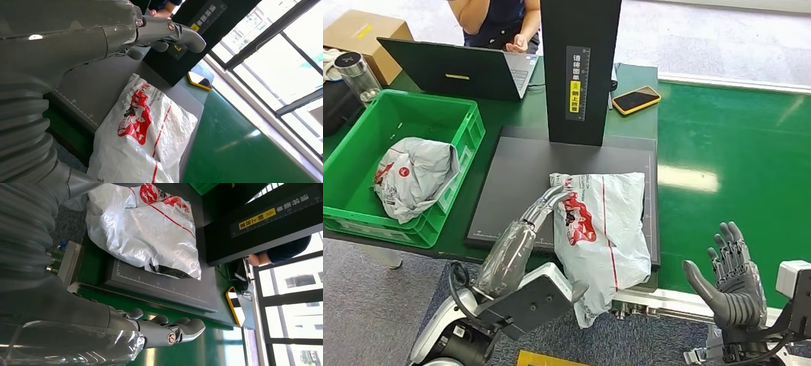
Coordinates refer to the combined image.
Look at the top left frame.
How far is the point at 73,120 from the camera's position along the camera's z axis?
0.326 m

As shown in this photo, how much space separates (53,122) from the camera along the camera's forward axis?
318 millimetres

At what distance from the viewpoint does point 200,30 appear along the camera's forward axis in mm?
454
